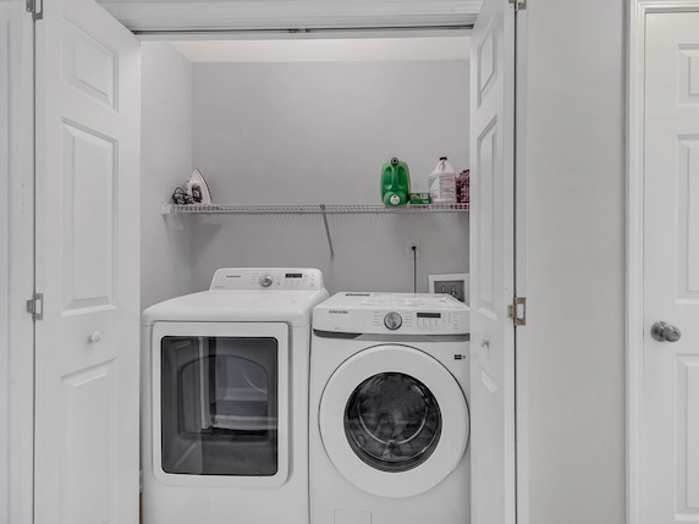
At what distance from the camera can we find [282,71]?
264 cm

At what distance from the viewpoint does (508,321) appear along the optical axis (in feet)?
3.63

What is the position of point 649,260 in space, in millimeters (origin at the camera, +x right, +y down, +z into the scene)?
(1021, -4, 1417)

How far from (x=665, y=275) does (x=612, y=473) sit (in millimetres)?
701

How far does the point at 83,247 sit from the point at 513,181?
129cm

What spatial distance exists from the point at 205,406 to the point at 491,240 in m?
1.30

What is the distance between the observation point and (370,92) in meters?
2.61

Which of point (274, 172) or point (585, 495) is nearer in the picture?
point (585, 495)

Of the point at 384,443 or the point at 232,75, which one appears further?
the point at 232,75

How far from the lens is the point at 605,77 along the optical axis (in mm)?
1427

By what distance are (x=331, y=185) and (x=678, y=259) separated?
70.7 inches

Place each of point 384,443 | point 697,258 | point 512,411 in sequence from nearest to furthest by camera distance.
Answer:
point 512,411, point 697,258, point 384,443

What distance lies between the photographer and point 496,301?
1.21 meters

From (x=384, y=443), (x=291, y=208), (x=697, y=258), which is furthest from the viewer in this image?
(x=291, y=208)

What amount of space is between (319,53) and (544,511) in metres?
2.56

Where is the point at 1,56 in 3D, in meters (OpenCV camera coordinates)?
(-0.94, -0.55, 1.19)

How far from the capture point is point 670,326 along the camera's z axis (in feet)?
4.60

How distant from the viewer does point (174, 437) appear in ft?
5.71

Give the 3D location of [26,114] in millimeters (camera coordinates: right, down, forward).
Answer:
(-876, -401, 1189)

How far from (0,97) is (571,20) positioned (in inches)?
69.5

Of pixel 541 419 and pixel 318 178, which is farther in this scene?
pixel 318 178

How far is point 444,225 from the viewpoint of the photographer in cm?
256

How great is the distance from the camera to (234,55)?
8.60 ft
